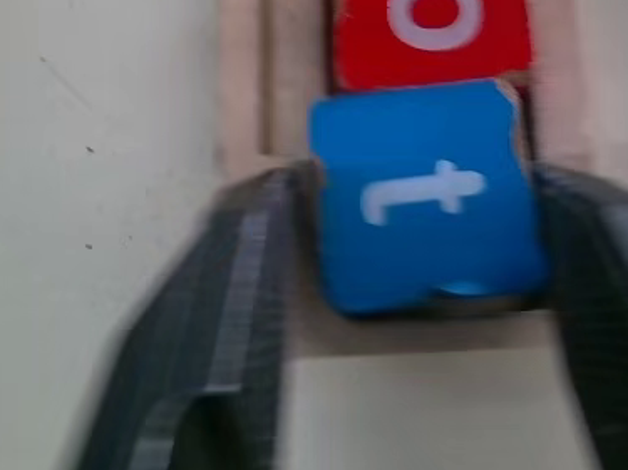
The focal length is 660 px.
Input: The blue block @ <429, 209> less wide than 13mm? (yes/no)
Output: no
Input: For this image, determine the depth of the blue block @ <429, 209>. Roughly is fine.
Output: In camera coordinates, the blue block @ <429, 209> has a depth of 91mm.
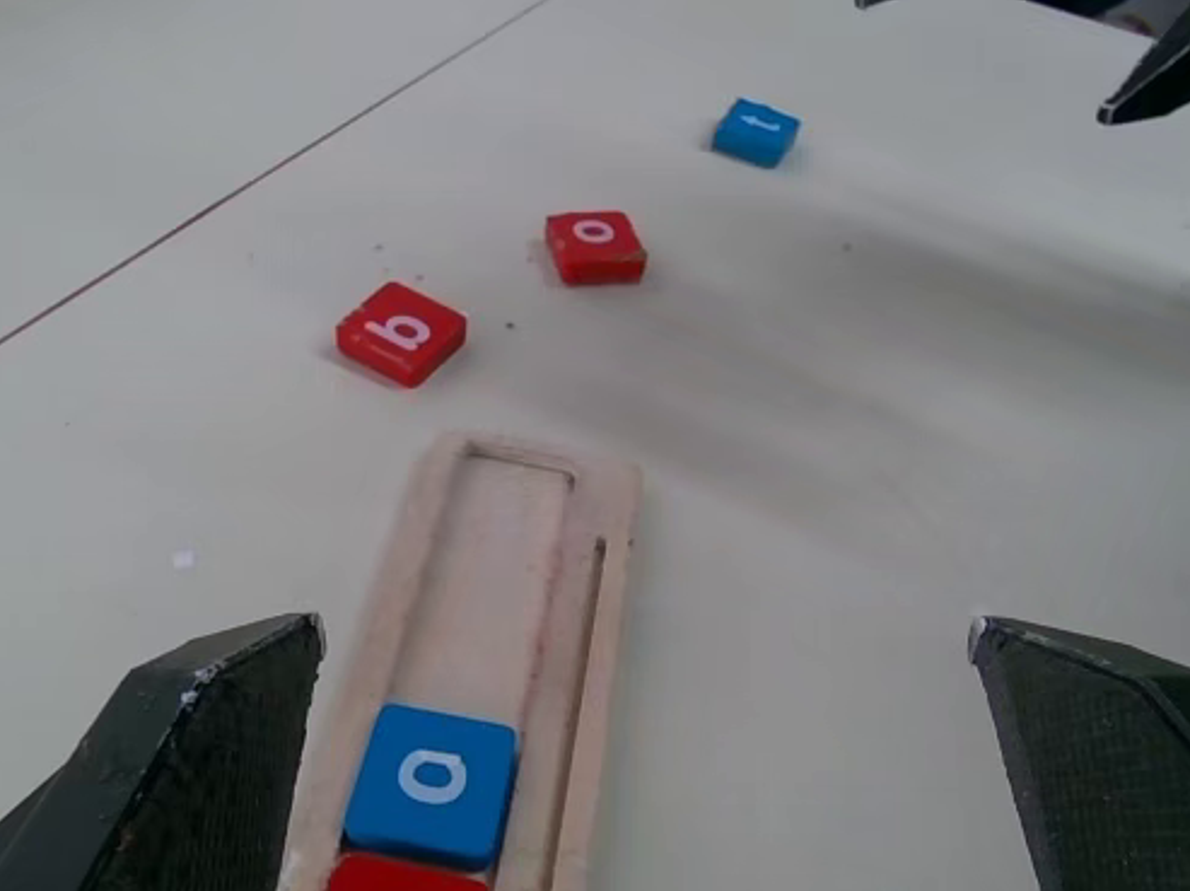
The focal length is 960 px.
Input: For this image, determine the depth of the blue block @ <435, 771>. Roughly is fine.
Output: In camera coordinates, the blue block @ <435, 771> has a depth of 194mm.
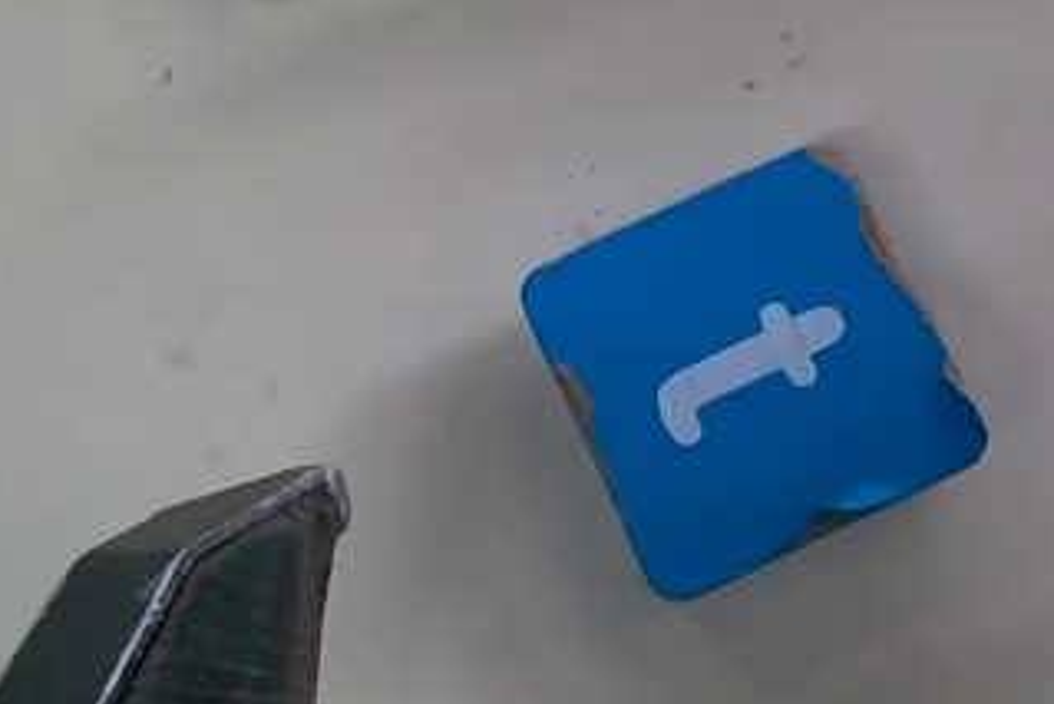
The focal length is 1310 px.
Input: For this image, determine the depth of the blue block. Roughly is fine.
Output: In camera coordinates, the blue block has a depth of 106mm.
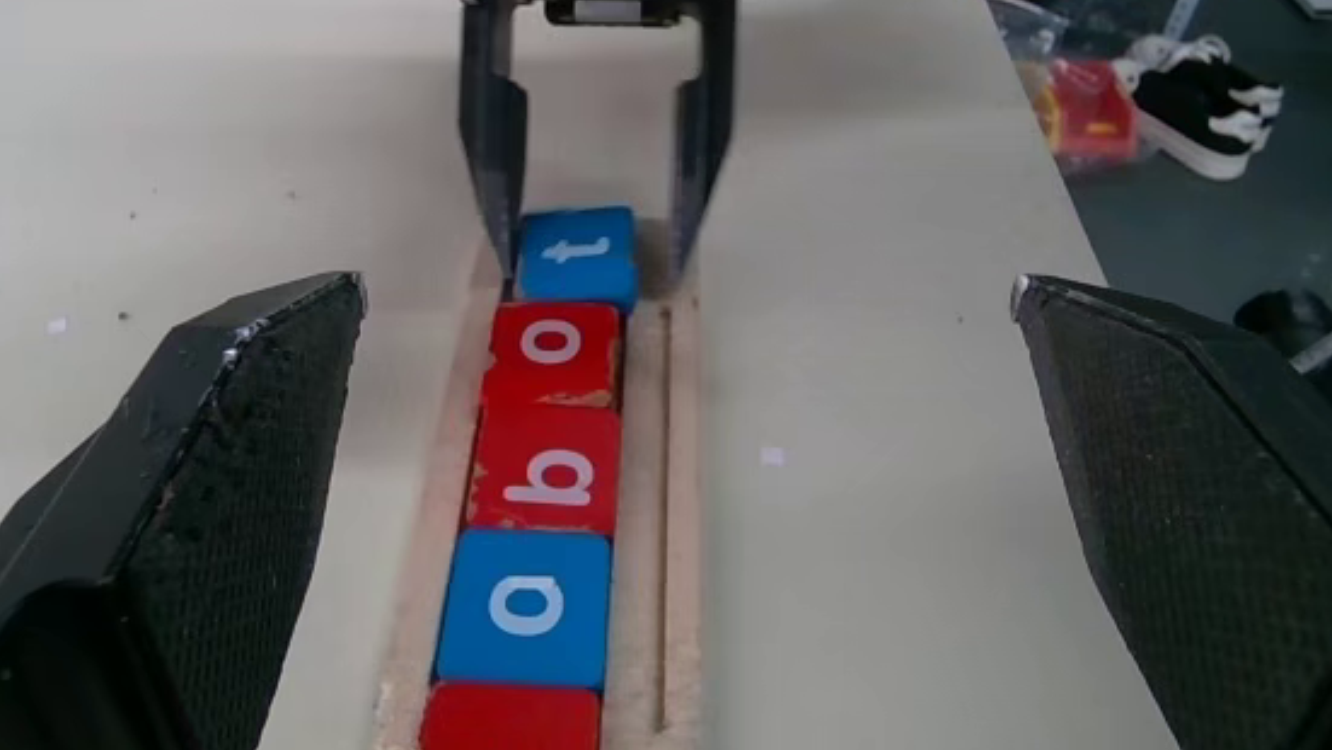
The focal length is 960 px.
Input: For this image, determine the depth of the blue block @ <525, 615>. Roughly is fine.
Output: In camera coordinates, the blue block @ <525, 615> has a depth of 182mm.
